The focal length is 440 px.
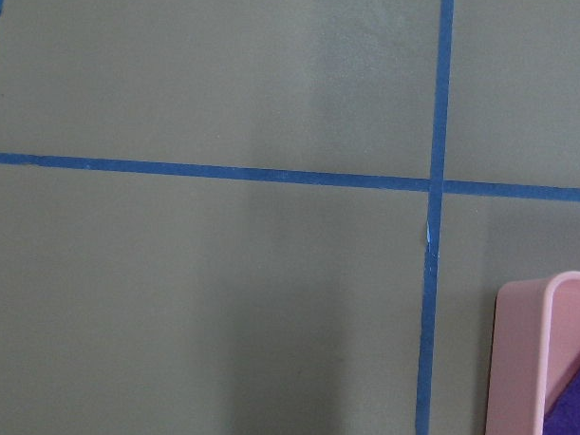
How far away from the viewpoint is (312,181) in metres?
0.35

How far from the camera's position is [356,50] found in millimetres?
357

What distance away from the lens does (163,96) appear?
14.72 inches

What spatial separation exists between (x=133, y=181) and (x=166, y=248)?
6.4 cm

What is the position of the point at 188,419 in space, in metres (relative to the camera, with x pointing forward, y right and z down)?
(0.344, -0.079, 0.157)

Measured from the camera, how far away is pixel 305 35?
1.192 feet

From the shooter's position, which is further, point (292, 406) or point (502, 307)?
point (292, 406)

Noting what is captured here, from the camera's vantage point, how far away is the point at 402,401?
327 mm

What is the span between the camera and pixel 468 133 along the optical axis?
0.34 meters

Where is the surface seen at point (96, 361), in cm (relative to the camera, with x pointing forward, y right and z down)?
(35.8, -15.6, 11.6)

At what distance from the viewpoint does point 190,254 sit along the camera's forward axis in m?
0.36

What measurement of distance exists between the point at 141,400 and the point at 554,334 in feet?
1.04

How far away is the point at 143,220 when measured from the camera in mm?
366

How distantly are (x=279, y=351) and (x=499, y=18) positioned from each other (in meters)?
0.32

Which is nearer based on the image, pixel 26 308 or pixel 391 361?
pixel 391 361

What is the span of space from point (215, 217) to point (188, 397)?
14.3cm

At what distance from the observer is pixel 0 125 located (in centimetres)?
39.1

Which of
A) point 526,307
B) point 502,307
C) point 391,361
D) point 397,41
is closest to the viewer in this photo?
point 526,307

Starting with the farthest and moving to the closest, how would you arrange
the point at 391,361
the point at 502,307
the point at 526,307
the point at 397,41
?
the point at 397,41 > the point at 391,361 > the point at 502,307 > the point at 526,307

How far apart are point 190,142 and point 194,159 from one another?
0.01 m

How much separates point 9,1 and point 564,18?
47.8 cm

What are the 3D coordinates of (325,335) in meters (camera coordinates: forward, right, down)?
(0.339, 0.027, 0.091)
